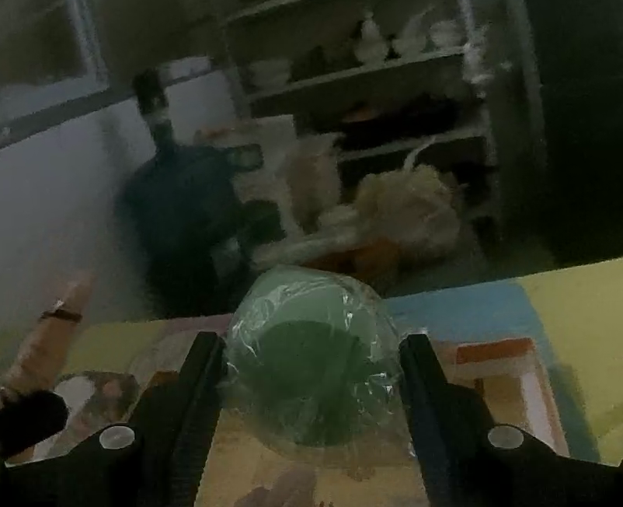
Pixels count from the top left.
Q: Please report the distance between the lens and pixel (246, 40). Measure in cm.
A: about 202.5 cm
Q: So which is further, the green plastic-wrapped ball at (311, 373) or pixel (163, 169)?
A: pixel (163, 169)
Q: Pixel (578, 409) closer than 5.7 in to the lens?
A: no
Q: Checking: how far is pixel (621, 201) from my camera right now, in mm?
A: about 1646 mm
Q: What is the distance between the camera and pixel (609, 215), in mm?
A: about 1682 mm
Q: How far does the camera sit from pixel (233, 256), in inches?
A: about 43.4 in
